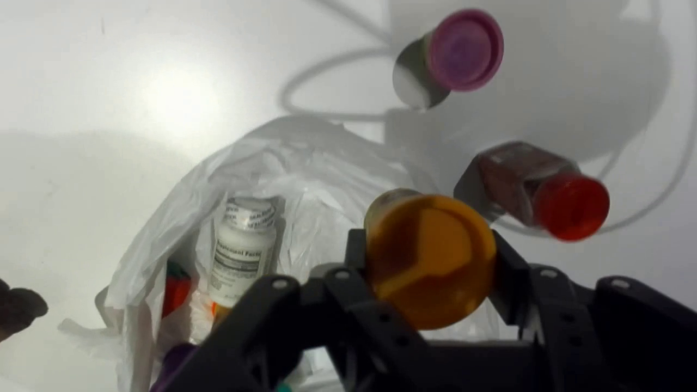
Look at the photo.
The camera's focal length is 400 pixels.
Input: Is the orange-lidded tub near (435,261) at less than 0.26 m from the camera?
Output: Yes.
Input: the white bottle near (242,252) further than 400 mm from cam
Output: No.
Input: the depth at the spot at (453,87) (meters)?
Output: 0.262 m.
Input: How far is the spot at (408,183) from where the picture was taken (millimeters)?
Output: 302 mm.
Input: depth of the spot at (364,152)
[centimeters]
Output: 34.0 cm.
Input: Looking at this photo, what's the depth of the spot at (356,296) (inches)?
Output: 4.4 in.
